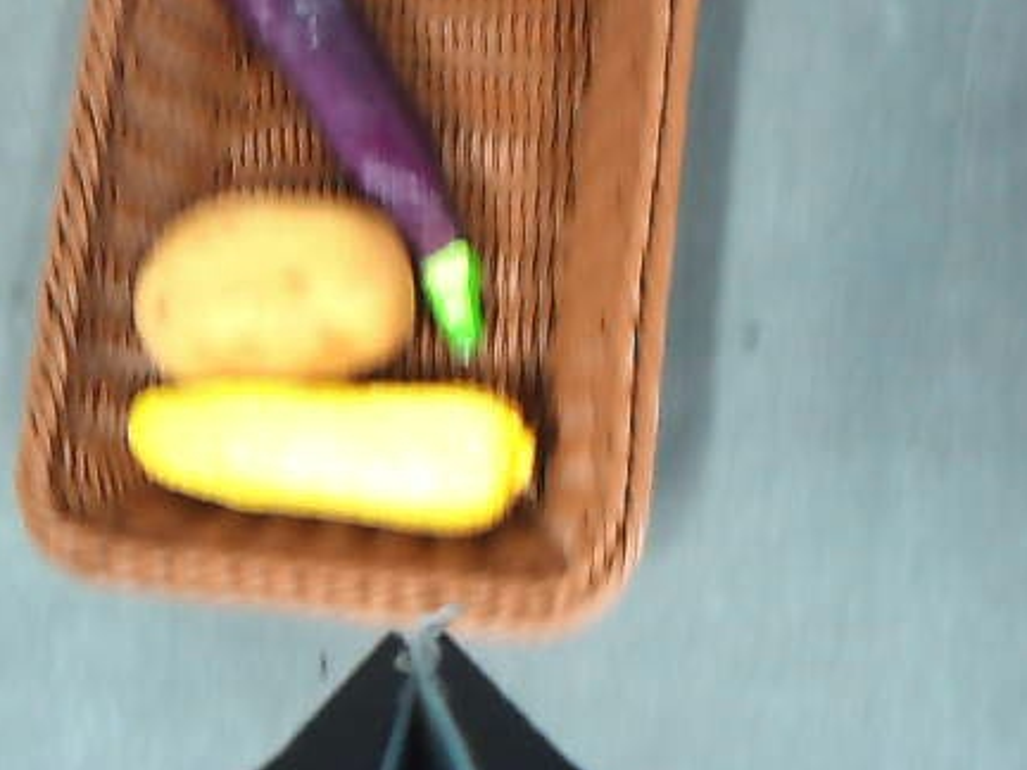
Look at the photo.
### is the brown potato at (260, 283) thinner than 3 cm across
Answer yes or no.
No

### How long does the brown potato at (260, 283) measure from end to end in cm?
8.7

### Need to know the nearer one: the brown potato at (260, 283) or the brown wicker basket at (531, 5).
brown potato

